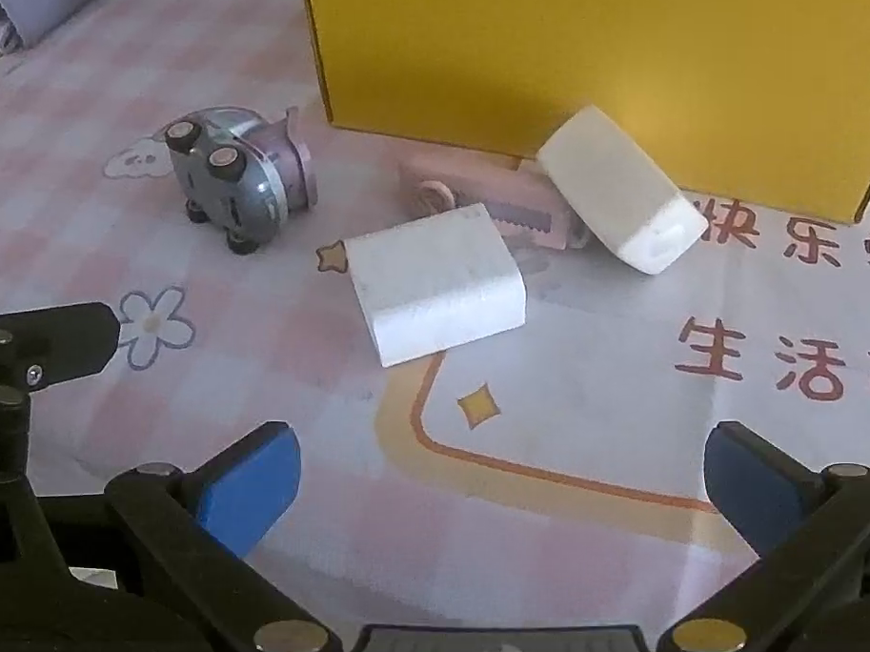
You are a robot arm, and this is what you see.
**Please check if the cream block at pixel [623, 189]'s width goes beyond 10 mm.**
yep

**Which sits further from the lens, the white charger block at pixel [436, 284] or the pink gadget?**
the pink gadget

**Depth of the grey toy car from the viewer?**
about 242 mm

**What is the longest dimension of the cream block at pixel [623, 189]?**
about 62 mm

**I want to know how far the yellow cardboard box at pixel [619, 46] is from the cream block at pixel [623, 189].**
about 55 mm

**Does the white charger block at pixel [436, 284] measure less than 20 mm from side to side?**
nope

